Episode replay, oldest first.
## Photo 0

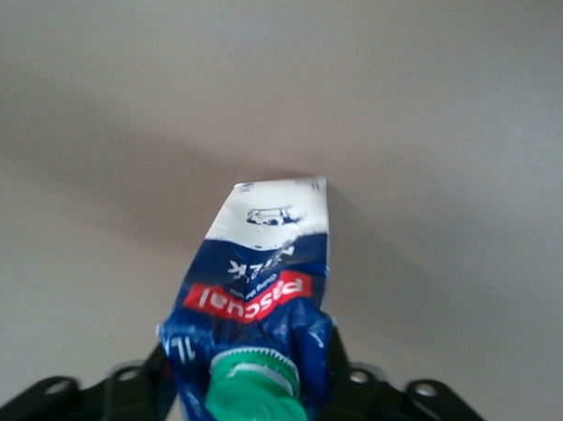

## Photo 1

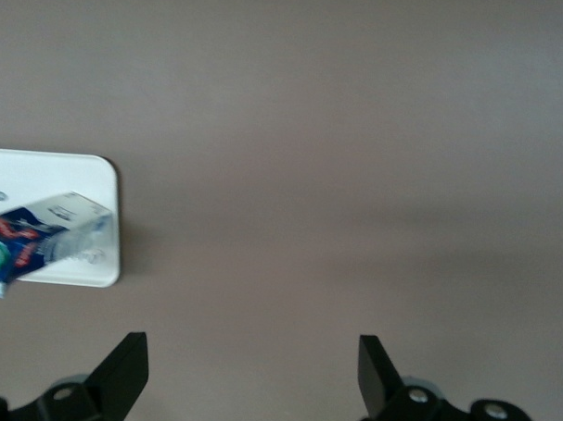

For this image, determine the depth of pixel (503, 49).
51 cm
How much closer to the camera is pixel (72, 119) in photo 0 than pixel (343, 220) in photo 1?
28 cm
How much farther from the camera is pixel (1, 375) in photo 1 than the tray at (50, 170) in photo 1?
9 cm
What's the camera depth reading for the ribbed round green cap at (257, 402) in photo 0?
12 cm
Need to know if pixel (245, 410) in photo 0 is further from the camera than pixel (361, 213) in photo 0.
No
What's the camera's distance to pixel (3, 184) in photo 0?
31 cm
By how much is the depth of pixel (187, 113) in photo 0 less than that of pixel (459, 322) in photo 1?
32 cm
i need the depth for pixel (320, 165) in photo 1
55 cm
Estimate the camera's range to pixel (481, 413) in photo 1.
10 cm
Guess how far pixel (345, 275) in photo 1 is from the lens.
59 cm
